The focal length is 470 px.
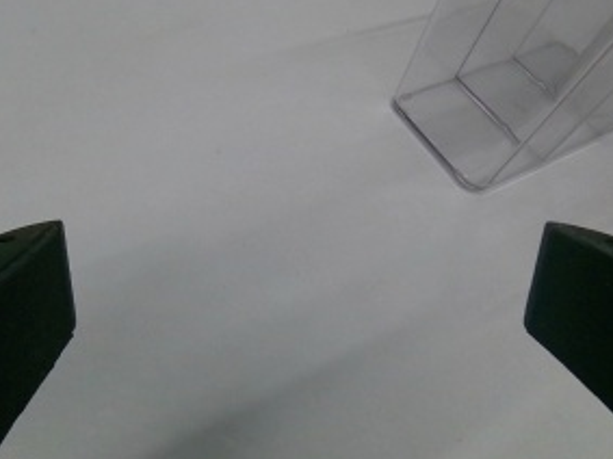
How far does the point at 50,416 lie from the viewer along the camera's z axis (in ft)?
0.41

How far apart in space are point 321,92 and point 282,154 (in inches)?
1.73

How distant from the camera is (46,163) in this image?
0.17 meters

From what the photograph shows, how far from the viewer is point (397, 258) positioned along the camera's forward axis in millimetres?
177

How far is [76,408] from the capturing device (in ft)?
0.42

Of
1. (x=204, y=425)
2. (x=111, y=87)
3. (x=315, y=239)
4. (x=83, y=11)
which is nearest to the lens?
(x=204, y=425)

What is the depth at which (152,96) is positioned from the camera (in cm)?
19.6

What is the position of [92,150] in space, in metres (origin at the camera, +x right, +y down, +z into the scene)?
(-0.083, -0.031, 0.176)

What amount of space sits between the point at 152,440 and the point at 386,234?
0.353 ft

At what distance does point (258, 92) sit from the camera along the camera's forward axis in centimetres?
21.0

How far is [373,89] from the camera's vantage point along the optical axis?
22.5 cm

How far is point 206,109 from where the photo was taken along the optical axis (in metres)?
0.20

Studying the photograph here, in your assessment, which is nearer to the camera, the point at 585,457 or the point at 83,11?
the point at 585,457

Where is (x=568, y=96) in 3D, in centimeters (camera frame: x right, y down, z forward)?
(8.7, -4.5, 16.5)

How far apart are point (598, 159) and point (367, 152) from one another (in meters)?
0.11

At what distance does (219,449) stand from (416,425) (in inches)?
2.37

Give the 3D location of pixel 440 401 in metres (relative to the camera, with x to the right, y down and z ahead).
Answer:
(0.042, 0.055, 0.152)

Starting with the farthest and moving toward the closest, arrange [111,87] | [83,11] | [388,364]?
1. [83,11]
2. [111,87]
3. [388,364]

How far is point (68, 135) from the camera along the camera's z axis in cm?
17.7

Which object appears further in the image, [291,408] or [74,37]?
[74,37]

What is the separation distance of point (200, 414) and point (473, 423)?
0.09m

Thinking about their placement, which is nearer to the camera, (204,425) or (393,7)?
(204,425)

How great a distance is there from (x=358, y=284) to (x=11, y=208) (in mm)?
125
